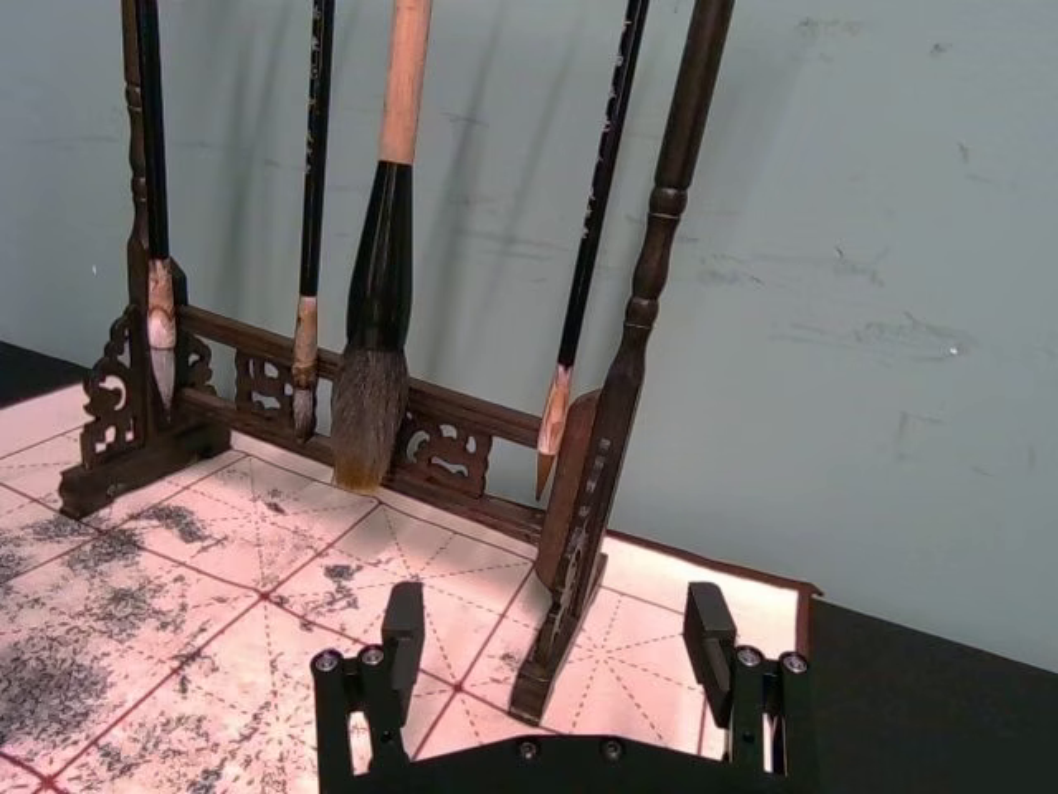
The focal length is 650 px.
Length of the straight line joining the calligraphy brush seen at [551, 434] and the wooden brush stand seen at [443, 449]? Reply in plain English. In the real scene, the calligraphy brush seen at [551, 434] and the wooden brush stand seen at [443, 449] are separated by 6.2 centimeters, point to point.
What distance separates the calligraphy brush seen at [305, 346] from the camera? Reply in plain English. The camera depth at the calligraphy brush seen at [305, 346] is 29.4 centimeters.
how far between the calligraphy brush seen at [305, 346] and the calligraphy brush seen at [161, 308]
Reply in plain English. The distance separating the calligraphy brush seen at [305, 346] and the calligraphy brush seen at [161, 308] is roughly 8.4 centimeters.
